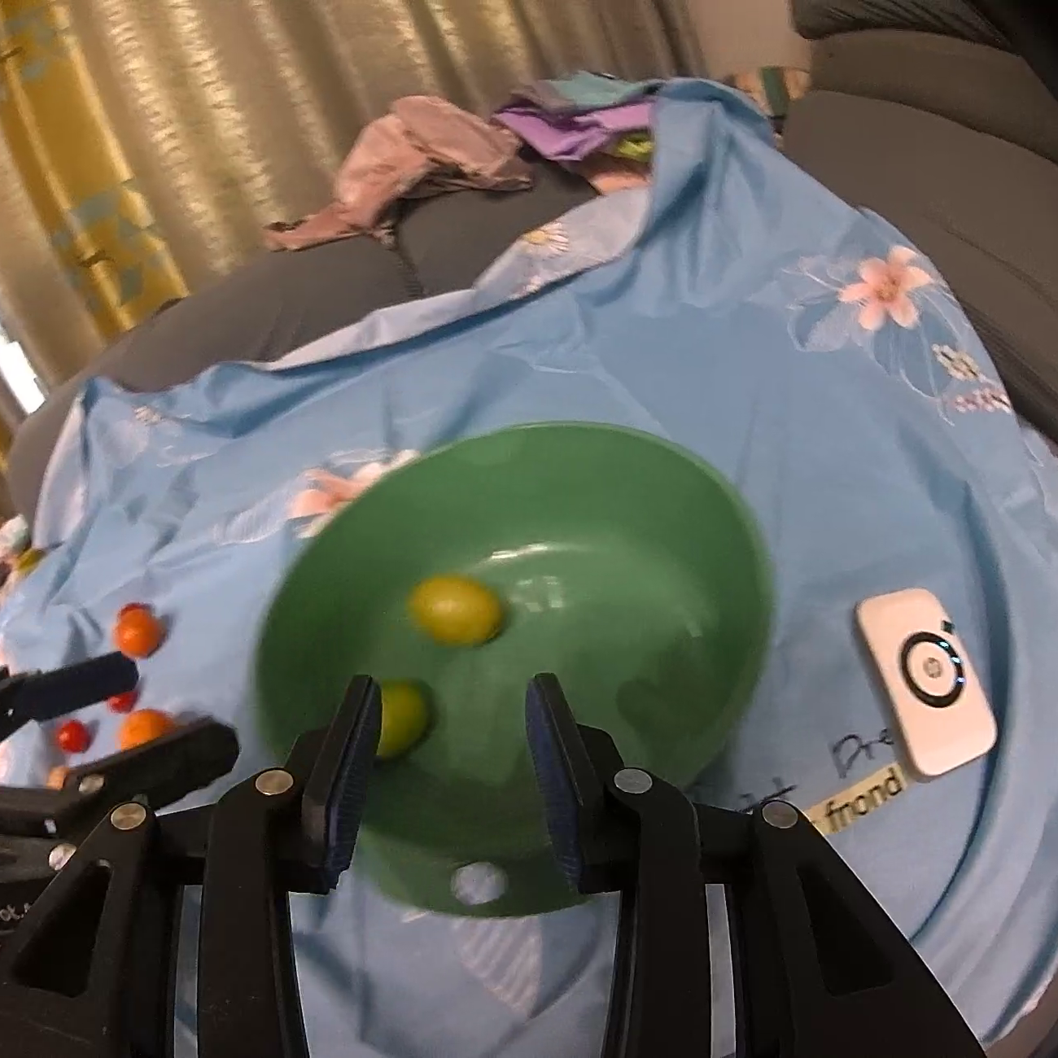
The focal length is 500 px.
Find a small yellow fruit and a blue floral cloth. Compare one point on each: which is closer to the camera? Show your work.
Small yellow fruit: at (457, 611), depth ≈ 24.3 cm
Blue floral cloth: at (755, 321), depth ≈ 41.0 cm
Compare the depths: 24.3 < 41.0
Closer to the camera: small yellow fruit
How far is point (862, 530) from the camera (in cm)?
22.3
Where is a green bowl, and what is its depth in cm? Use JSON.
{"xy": [624, 560], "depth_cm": 24.6}
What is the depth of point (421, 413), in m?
0.449
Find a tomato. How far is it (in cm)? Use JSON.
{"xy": [73, 736], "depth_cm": 28.8}
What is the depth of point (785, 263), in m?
0.400
